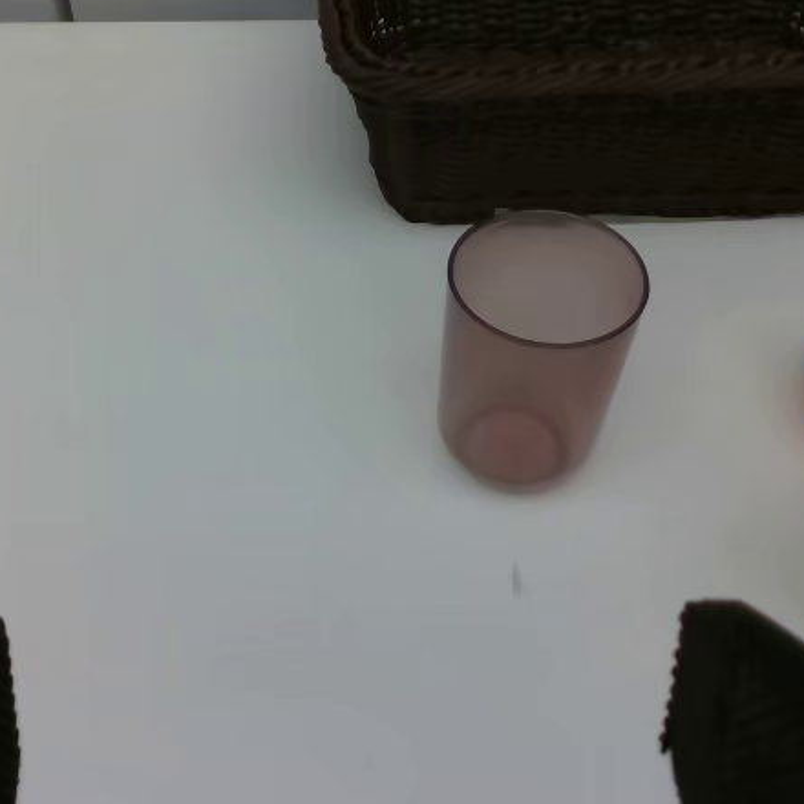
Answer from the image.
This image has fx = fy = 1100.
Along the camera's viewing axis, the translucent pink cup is 40.7cm out.
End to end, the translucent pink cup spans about 10.4cm.
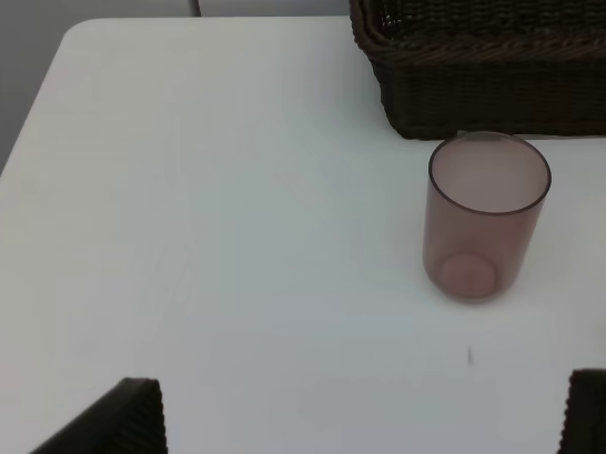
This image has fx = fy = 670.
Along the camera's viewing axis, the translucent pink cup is 40.6cm out.
